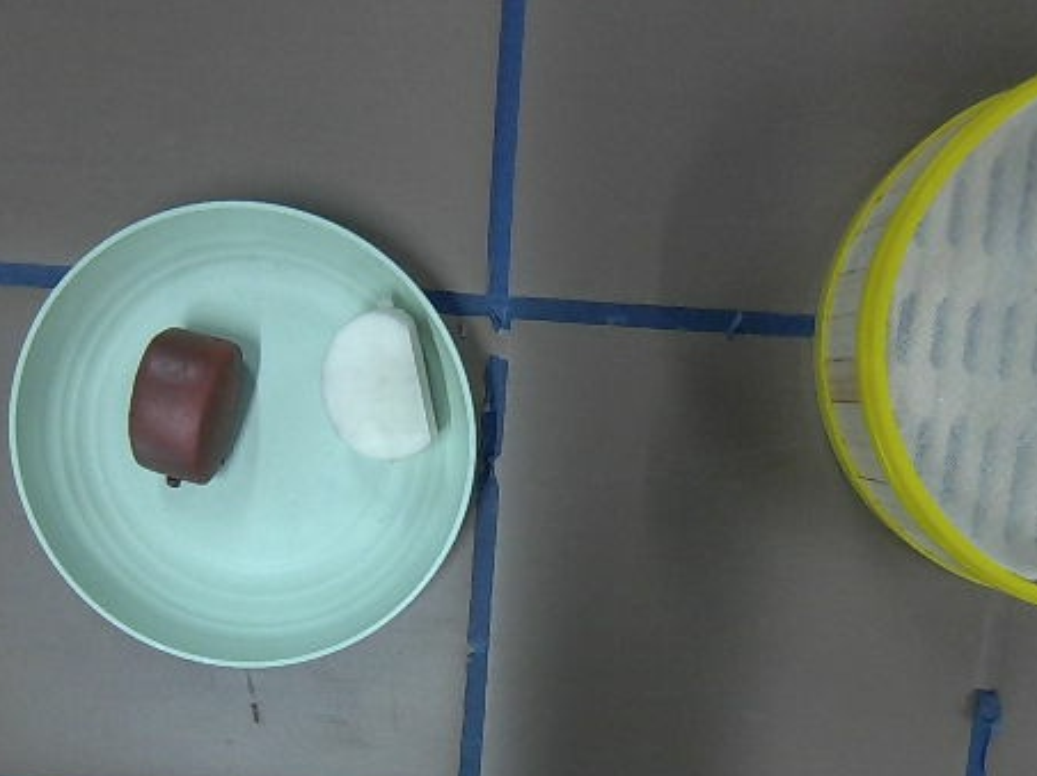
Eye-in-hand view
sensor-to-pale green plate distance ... 487 mm
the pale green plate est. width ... 200 mm
